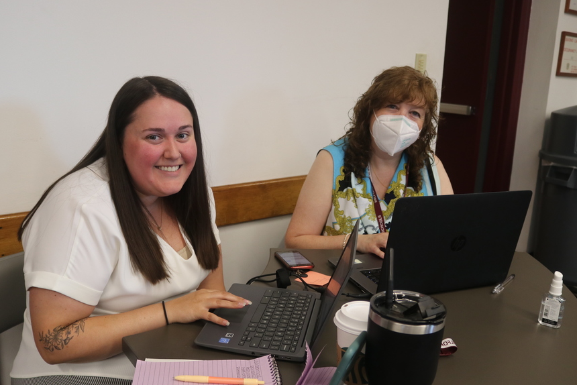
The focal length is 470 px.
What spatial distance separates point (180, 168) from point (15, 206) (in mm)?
724

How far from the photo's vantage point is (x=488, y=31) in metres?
3.36

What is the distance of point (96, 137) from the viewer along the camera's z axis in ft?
5.62

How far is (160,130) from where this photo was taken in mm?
1194

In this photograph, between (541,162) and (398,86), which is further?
(541,162)

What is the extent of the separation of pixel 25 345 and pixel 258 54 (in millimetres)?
1443

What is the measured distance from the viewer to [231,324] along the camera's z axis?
102 centimetres

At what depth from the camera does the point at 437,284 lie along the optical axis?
121cm

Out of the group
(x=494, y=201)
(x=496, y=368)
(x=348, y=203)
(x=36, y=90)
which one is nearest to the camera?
(x=496, y=368)

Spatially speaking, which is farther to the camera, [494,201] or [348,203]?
[348,203]

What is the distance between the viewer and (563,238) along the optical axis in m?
3.06

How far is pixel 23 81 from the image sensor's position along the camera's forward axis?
1518 mm

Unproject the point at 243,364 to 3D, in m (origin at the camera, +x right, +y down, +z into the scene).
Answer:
(-0.09, 0.32, 0.88)

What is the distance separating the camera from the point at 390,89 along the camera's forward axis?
177 centimetres

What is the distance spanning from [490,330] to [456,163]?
288 centimetres

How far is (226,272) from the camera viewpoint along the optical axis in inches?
86.6

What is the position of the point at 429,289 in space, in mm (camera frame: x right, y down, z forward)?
(358, 248, 1207)

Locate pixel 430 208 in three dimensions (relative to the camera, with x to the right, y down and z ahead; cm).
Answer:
(32, 4, 108)

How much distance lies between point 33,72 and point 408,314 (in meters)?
1.46

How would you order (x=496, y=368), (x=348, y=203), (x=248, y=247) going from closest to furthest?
(x=496, y=368), (x=348, y=203), (x=248, y=247)

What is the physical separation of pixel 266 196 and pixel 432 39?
4.50 ft

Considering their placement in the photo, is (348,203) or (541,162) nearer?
(348,203)

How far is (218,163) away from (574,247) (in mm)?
2372
